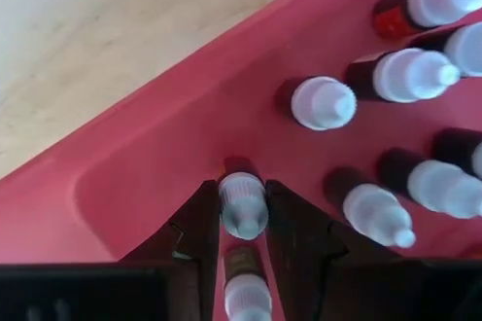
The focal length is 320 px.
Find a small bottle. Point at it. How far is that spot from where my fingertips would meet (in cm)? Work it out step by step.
Where the fingertips would meet: pixel (247, 198), depth ≈ 10.9 cm
Small bottle: pixel (407, 76), depth ≈ 9.5 cm
Forward = object depth - fingertip depth = 9.5 - 10.9 = -1.4 cm
Right of the fingertips ≈ 4.7 cm
Down from the fingertips ≈ -3.9 cm
Total distance = √(forward² + right² + down²) = √((-1.4)² + 4.7² + (-3.9)²) = 6.3 cm
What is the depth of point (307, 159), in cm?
14.2
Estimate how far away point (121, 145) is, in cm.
13.8
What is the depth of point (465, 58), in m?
0.10
